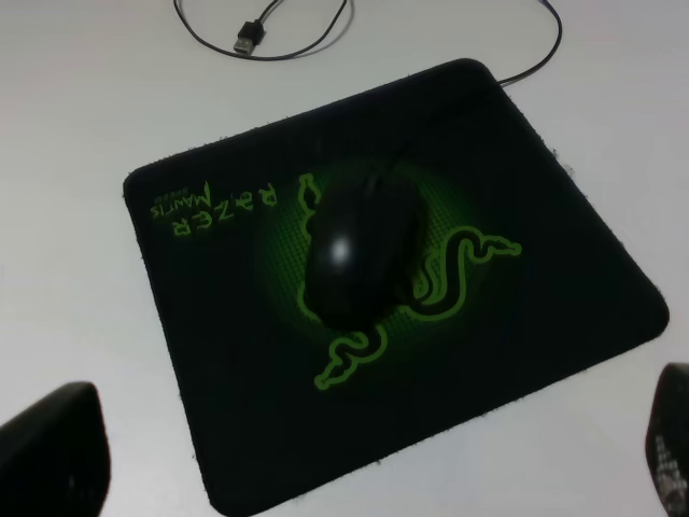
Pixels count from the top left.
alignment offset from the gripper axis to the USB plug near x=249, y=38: 80 mm to the left / 36 mm up
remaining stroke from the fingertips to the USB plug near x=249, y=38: 437 mm
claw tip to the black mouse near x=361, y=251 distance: 246 mm
